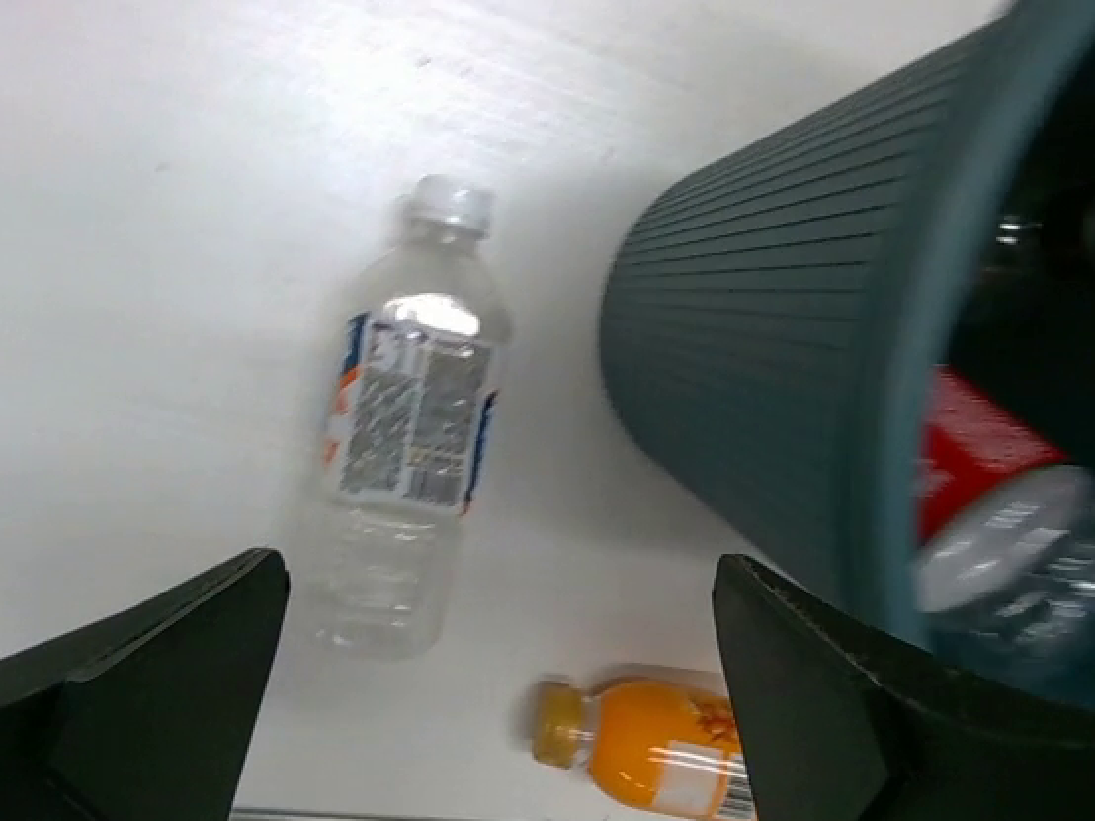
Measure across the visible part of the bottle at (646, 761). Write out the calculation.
Real span ≈ 6.2 cm
Edges: (638, 807), (662, 683)
Span in the image = √((662 - 638)² + (807 - 683)²) = 126 px
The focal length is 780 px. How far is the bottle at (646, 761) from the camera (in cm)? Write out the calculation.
Distance from the camera = focal length · real span / span in the image = 780 · 6.2 / 126 = 38.4 cm
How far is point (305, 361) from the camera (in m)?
0.347
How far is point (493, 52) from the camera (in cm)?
33.1
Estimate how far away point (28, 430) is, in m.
0.327
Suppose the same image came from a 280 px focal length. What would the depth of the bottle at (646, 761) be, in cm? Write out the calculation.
Distance from the camera = focal length · real span / span in the image = 280 · 6.2 / 126 = 13.8 cm
